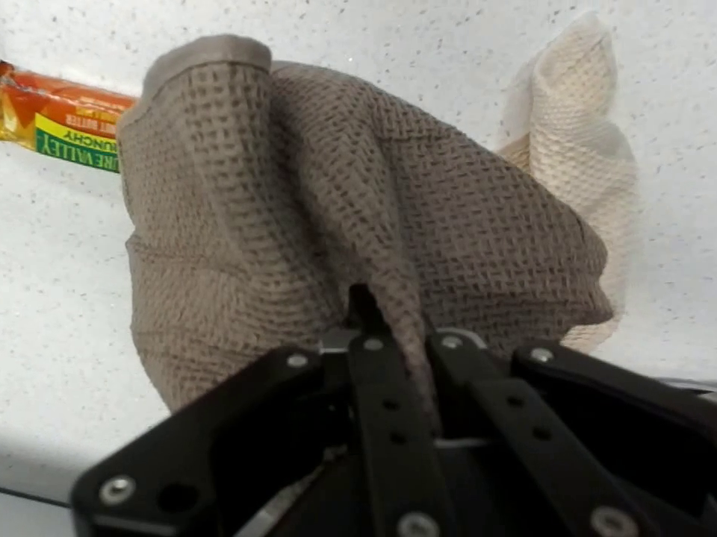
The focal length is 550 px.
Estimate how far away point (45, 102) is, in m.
0.288
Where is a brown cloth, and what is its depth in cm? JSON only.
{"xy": [422, 218], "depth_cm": 17.1}
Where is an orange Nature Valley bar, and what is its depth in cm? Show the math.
Location: (57, 114)
Opposite edges: (43, 153), (64, 80)
Size in the image = sqrt((64 - 43)**2 + (153 - 80)**2) = 76 px
True size ~ 4.1 cm
Distance from the camera = focal length * true size / size in the image = 550 * 4.1 / 76 = 29.7 cm
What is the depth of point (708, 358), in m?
0.414
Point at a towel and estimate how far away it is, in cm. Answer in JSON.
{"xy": [574, 154], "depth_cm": 30.5}
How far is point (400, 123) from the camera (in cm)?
17.2
